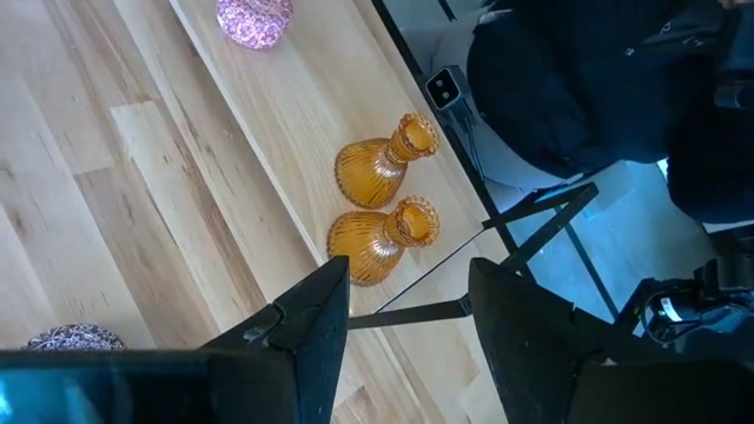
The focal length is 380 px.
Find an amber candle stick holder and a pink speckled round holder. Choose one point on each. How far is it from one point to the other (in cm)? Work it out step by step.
Amber candle stick holder: at (372, 160), depth ~ 34.6 cm
Pink speckled round holder: at (252, 19), depth ~ 32.4 cm
Offset across the image ~ 15.7 cm
Depth offset = 34.6 - 32.4 = 2.2 cm
Straight-line distance = sqrt(offset across the image**2 + depth offset**2) = sqrt(15.7**2 + 2.2**2) = 15.9 cm
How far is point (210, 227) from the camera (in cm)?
33.5
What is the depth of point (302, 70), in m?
0.38
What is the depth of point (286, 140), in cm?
34.9
